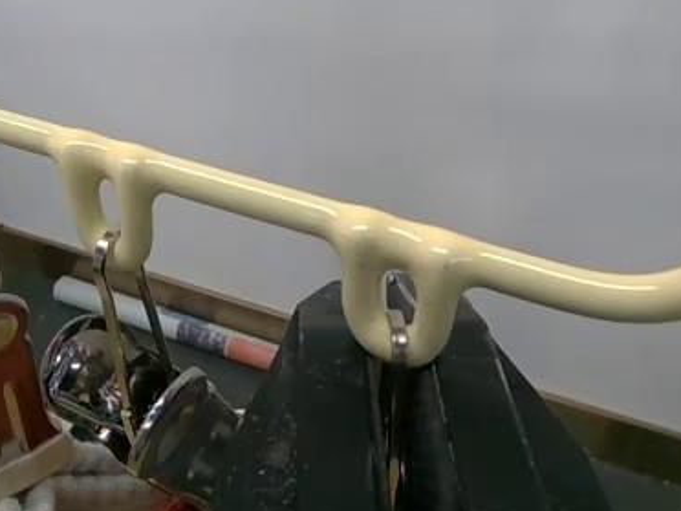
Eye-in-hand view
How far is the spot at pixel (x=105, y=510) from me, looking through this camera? That's 11.0 cm.
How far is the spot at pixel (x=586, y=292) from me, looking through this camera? That's 6.9 cm.
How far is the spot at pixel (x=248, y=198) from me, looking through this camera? That's 8.0 cm.
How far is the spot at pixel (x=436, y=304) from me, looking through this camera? That's 7.5 cm.
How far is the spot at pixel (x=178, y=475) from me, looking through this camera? That's 10.2 cm.
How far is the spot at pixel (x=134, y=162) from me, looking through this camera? That's 8.6 cm.
